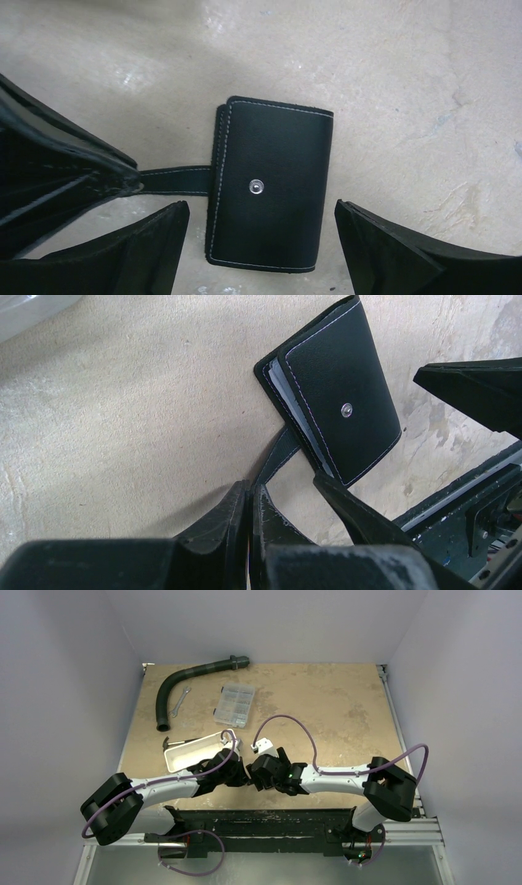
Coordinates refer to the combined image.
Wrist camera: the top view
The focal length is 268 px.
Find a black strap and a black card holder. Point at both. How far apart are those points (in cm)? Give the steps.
Black strap: at (175, 179), depth ≈ 17.8 cm
Black card holder: at (271, 185), depth ≈ 16.5 cm
Offset across the image ≈ 6.3 cm
Depth offset = 17.8 - 16.5 = 1.3 cm
Distance = sqrt(offset across the image^2 + depth offset^2) = sqrt(6.3^2 + 1.3^2) = 6.4 cm
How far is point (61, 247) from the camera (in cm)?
17.4
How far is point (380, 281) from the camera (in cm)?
9.5
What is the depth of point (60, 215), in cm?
12.0
